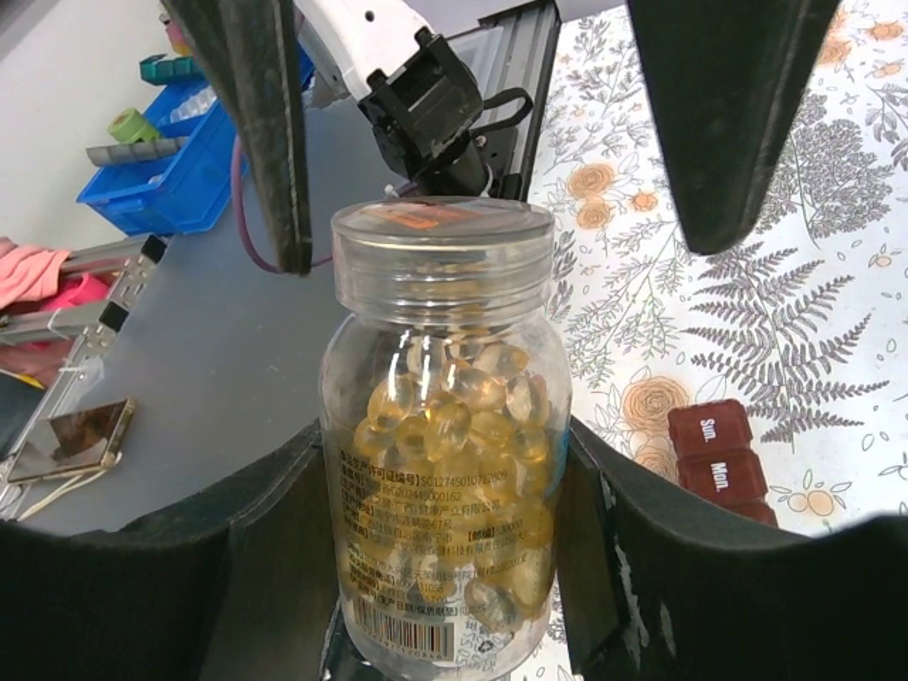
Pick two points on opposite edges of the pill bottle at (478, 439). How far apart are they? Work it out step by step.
Actual span ≈ 4.7 cm
Opposite edges: (325, 439), (565, 439)
Span in pixels = 565 − 325 = 240 px
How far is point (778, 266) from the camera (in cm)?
35.6
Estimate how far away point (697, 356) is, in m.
0.347
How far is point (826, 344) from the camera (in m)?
0.318
